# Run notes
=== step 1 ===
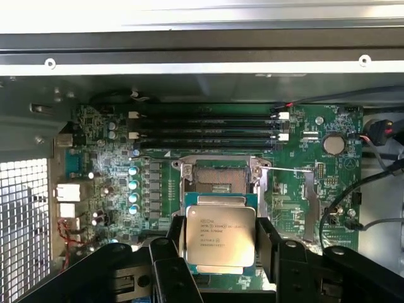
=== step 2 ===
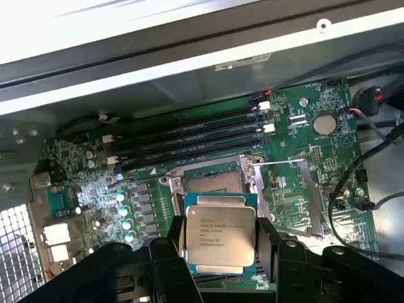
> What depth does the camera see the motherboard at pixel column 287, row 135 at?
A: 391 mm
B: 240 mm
B
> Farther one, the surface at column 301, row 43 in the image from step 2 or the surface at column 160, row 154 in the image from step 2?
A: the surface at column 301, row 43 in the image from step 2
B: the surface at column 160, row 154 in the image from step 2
B
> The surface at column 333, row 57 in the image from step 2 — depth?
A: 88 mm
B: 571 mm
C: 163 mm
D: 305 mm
C
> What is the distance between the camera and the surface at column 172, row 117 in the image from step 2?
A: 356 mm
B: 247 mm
B
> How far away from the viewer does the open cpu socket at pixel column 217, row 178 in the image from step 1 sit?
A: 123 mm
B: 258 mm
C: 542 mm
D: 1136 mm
B
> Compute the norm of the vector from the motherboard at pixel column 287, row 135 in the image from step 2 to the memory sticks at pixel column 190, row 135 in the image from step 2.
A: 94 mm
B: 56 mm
A
